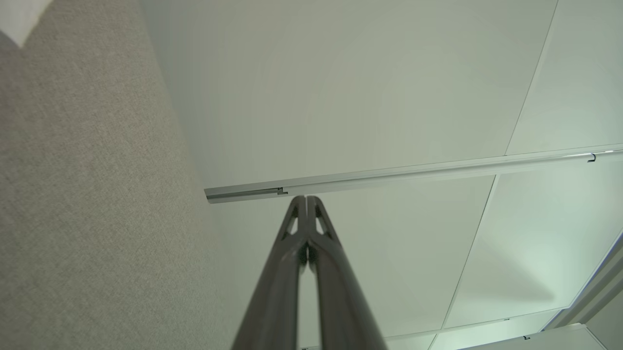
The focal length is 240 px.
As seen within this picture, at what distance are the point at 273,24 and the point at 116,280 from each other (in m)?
0.568

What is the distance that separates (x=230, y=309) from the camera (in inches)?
19.31

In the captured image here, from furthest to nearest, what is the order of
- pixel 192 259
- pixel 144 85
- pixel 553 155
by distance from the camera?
pixel 553 155
pixel 192 259
pixel 144 85

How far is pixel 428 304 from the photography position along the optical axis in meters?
1.119

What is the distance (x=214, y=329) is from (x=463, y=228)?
895mm

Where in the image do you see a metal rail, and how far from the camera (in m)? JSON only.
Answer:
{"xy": [390, 174], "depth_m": 0.751}

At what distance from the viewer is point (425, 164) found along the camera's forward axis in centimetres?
72.6

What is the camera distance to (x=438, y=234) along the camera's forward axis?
90.2 cm

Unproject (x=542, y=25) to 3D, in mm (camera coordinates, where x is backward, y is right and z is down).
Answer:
(-528, 546, -376)

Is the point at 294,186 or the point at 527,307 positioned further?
the point at 527,307

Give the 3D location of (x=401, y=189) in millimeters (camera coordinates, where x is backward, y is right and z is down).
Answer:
(-784, 295, 17)

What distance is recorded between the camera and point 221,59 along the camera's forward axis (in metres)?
0.567

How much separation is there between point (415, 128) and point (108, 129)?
66.4cm

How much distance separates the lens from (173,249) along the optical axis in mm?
292

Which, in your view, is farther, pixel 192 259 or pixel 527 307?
pixel 527 307

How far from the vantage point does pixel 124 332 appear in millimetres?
197

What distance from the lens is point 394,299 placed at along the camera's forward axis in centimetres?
108.5

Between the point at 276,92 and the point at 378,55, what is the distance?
0.865 feet
